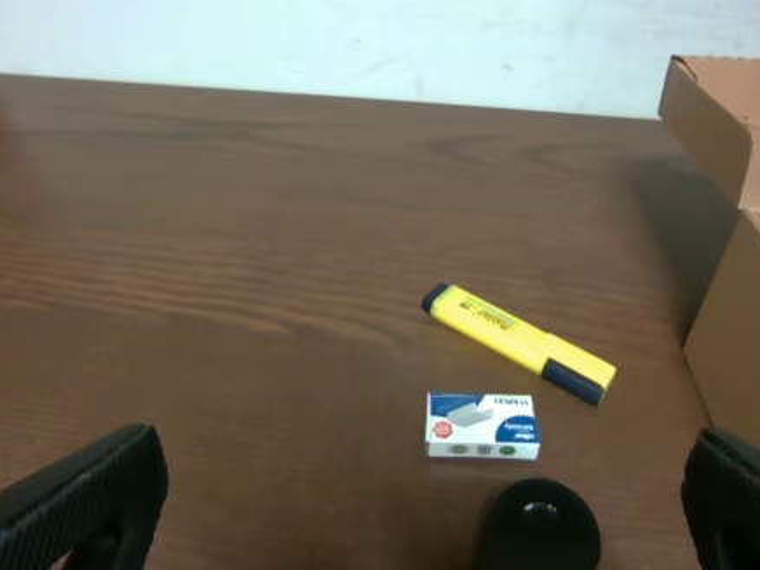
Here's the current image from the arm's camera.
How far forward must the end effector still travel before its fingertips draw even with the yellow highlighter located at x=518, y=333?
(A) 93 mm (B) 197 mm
B
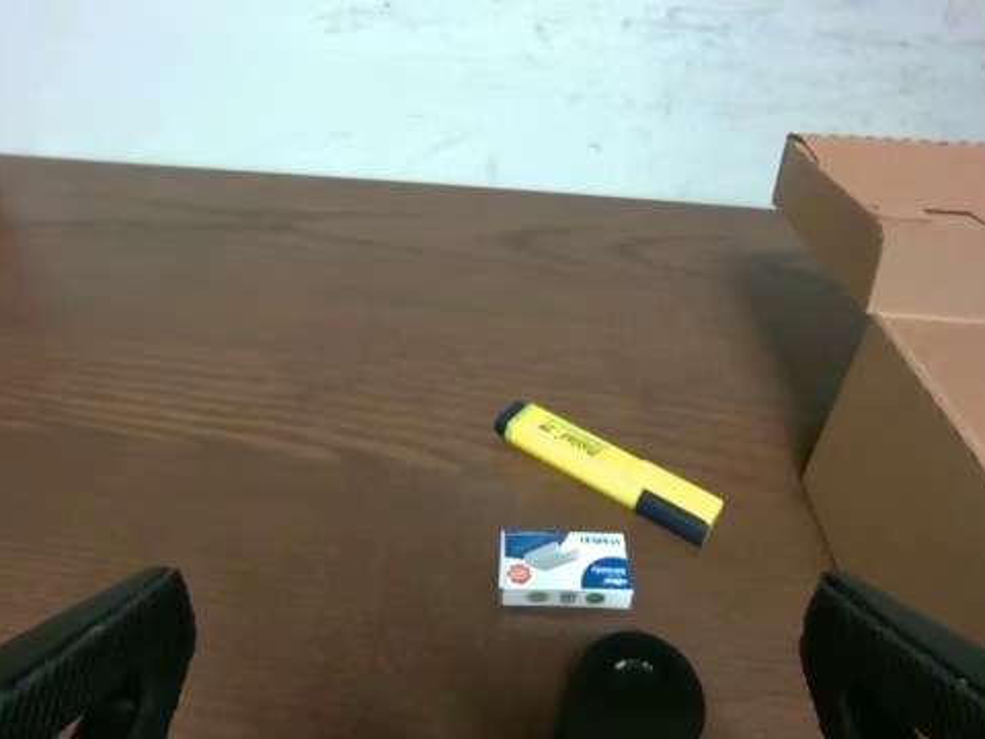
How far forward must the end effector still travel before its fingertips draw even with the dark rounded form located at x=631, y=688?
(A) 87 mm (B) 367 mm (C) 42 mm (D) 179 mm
A
